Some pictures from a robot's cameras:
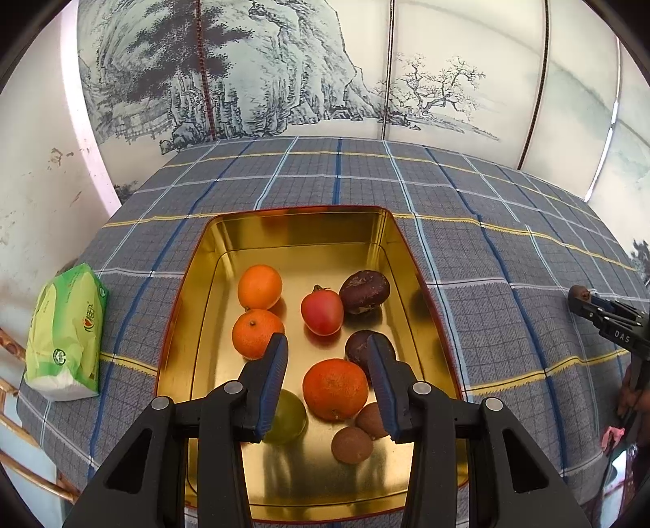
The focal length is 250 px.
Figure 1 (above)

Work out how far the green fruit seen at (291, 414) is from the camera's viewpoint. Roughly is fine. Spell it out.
Thirteen centimetres
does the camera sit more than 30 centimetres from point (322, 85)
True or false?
True
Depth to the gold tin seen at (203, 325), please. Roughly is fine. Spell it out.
Twenty centimetres
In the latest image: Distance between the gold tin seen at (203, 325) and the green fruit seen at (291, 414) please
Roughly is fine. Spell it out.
Twelve centimetres
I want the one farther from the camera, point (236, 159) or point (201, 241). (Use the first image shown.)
Point (236, 159)
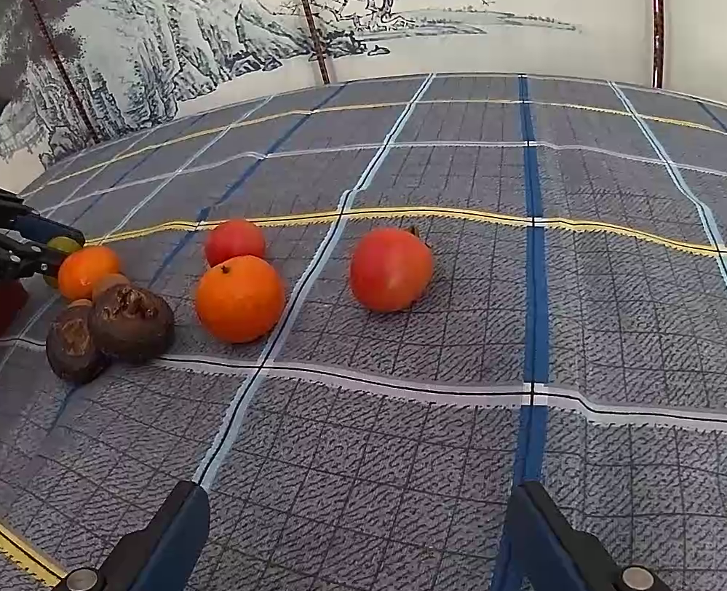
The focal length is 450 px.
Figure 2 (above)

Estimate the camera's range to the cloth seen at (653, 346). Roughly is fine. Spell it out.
Fourteen centimetres
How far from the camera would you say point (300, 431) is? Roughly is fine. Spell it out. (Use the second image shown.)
Fifteen centimetres
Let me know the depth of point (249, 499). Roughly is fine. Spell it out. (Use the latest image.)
Thirteen centimetres
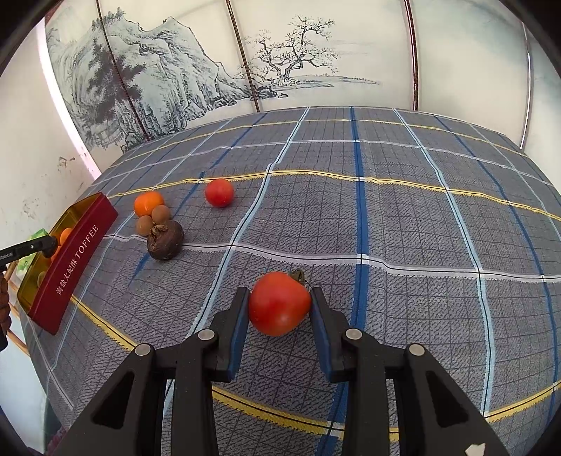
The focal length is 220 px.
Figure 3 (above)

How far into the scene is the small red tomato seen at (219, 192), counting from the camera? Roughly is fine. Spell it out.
Twenty-one centimetres
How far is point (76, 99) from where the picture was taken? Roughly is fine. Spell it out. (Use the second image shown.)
Seventy centimetres
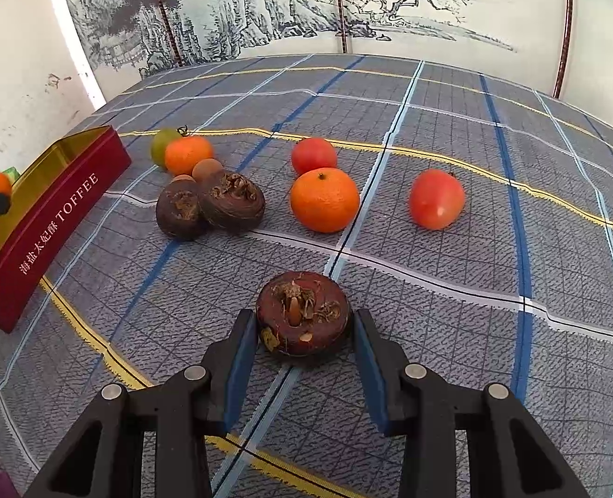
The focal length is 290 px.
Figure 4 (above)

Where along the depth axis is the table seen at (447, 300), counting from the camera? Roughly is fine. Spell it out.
Thirteen centimetres
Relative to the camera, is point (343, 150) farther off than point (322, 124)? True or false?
False
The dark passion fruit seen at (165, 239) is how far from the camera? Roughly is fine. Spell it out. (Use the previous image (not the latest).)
Eighteen centimetres
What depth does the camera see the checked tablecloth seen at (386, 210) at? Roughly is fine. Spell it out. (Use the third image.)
Eighteen centimetres
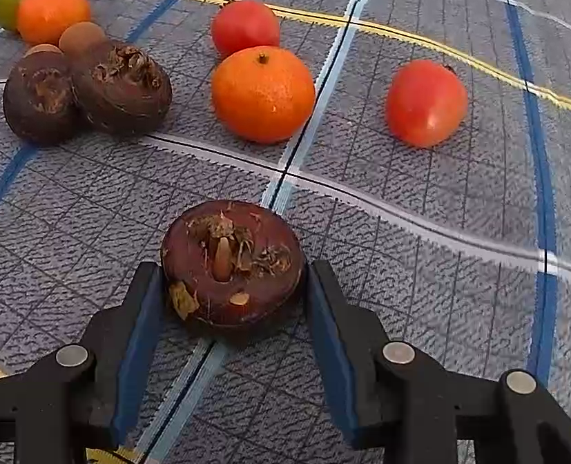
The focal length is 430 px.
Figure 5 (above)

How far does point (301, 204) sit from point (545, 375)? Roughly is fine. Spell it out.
Eleven centimetres
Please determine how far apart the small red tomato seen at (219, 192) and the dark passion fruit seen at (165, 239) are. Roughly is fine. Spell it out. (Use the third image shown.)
Seven centimetres
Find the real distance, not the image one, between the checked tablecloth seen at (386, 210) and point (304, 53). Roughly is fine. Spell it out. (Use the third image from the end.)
Fifty-six centimetres
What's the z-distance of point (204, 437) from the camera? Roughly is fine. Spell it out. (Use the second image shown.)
Fifteen centimetres
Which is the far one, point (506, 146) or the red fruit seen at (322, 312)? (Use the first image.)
Point (506, 146)
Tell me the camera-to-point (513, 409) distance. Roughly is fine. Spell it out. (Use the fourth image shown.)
Five centimetres
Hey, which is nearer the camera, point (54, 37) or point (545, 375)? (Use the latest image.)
Point (545, 375)
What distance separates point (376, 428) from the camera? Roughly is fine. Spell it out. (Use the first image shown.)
Thirteen centimetres
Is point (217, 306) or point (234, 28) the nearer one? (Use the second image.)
Point (217, 306)
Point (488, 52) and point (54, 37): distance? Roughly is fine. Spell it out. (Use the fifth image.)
Twenty-three centimetres
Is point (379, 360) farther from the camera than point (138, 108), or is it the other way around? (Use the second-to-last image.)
Point (138, 108)
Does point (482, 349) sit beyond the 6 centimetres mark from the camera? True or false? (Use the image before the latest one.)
True
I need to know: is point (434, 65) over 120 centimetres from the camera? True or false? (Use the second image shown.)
False
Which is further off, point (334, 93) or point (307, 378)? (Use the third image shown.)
Point (334, 93)
